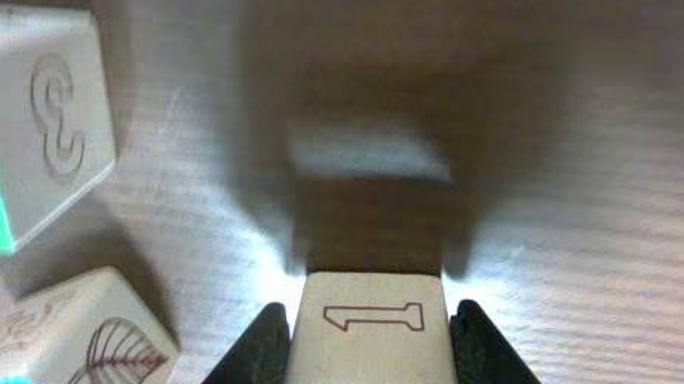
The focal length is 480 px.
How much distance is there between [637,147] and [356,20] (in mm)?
57

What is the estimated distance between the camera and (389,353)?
0.268ft

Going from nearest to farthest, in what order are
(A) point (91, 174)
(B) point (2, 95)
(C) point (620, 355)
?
1. (B) point (2, 95)
2. (A) point (91, 174)
3. (C) point (620, 355)

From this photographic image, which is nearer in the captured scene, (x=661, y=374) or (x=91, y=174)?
(x=91, y=174)

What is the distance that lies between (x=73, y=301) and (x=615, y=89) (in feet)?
0.368

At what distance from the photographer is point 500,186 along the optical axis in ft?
0.304

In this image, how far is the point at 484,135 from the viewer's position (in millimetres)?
88

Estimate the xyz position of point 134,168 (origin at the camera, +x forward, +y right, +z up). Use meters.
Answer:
(0.097, -0.041, 0.005)

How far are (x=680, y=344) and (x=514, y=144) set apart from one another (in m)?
0.065

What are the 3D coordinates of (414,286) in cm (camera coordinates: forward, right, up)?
(9.8, 1.5, -1.9)

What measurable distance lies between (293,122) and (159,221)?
0.122 feet

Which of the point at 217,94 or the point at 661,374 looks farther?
the point at 661,374

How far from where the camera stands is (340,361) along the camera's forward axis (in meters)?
0.081

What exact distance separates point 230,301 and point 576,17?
9.1 cm

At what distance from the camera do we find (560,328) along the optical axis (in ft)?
0.354

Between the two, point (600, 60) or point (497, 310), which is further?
point (497, 310)

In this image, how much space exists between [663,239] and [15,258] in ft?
0.457

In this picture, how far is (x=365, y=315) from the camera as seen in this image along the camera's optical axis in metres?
0.090

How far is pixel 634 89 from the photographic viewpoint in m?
0.082

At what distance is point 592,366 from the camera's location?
113mm

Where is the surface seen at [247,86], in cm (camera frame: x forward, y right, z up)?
(8.7, -1.7, 1.9)

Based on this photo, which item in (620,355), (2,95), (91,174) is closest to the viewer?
(2,95)

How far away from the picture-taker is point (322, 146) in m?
0.091
